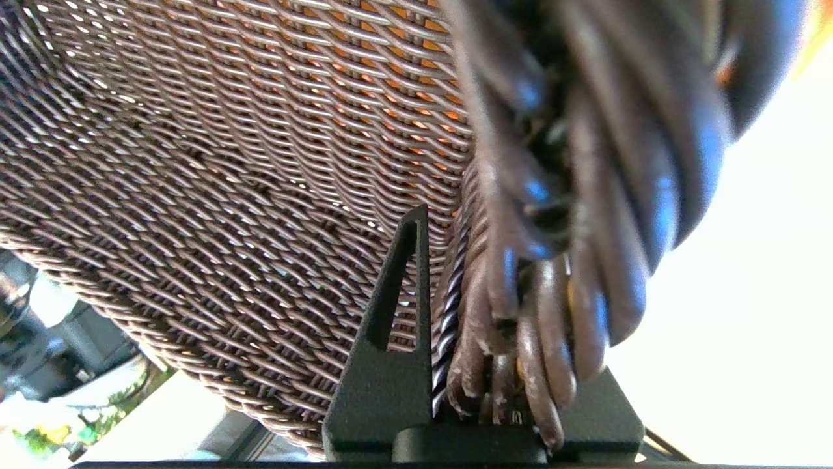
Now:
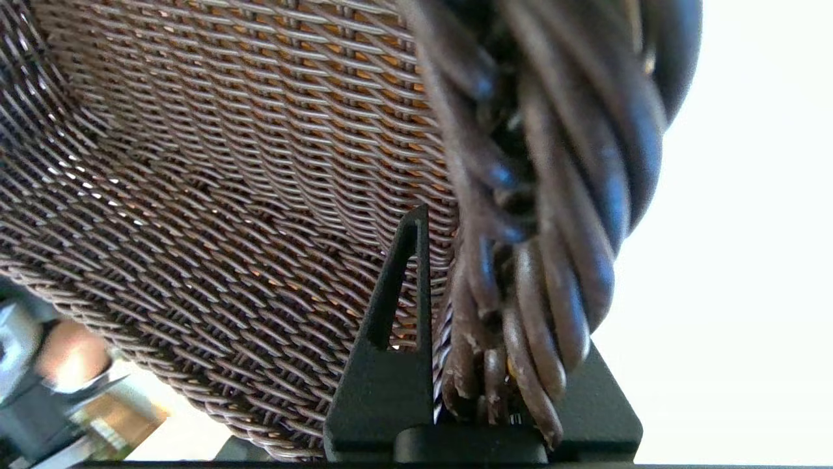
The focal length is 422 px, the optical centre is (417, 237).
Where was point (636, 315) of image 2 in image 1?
[726, 254]
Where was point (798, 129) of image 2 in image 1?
out of view
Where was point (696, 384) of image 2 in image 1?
[780, 331]
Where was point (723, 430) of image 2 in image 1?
[802, 380]
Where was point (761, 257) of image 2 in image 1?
out of view
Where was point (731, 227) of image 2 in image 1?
out of view
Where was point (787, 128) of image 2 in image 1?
out of view
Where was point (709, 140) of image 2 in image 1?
out of view
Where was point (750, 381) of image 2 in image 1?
out of view
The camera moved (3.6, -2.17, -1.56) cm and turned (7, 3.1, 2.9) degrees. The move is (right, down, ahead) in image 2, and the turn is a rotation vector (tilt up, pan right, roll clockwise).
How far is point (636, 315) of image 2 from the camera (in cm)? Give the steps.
Match in image 1: (726, 254)
Lens distortion: small
With the camera's turn undone = (726, 254) rotated by (-7, -3.1, -2.9) degrees = (697, 290)
Shift in x = 697 - 636 = 61 px
Pixels from centre = 697 - 417 = 280 px
Depth = (focal length * move right - pixels from centre * move ahead) / shift = (422 * 3.6 - 280 * (-1.56)) / 61 = (1519.2 - (-436.8)) / 61 = 1956 / 61 = 32.1 cm
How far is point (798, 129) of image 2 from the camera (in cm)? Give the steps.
Match in image 1: out of view, so can't triangulate
Depth by eye ~ 23.1 cm
